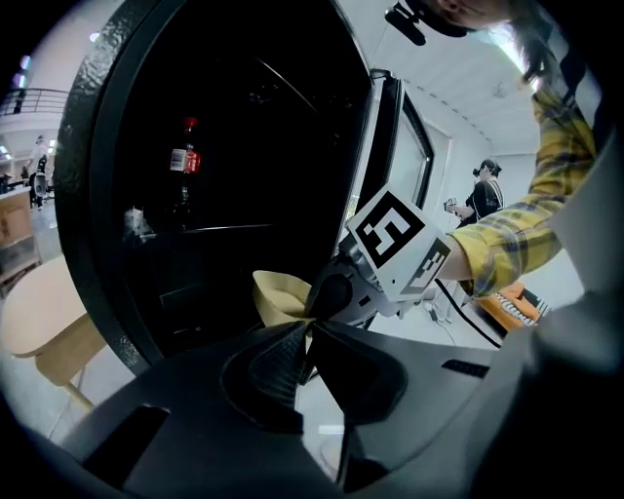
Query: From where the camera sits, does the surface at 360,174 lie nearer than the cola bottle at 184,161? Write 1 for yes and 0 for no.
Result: 0
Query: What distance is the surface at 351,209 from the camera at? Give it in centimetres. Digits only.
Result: 27.7
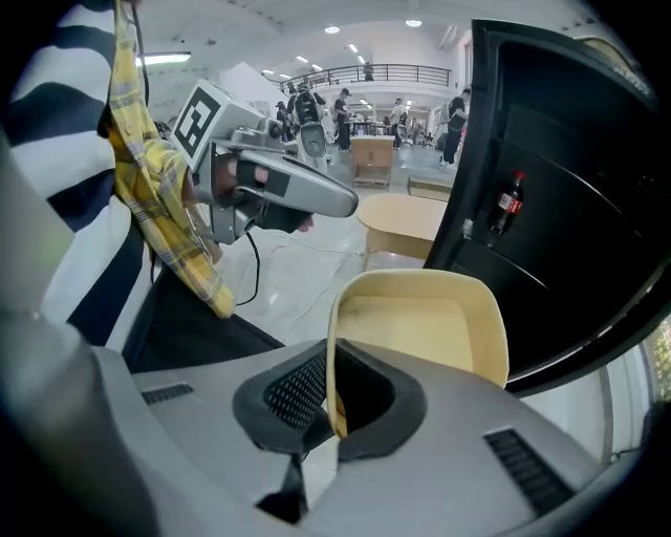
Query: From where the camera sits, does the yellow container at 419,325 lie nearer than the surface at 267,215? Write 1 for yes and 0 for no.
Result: 1
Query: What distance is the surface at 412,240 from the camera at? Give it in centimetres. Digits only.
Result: 66.2
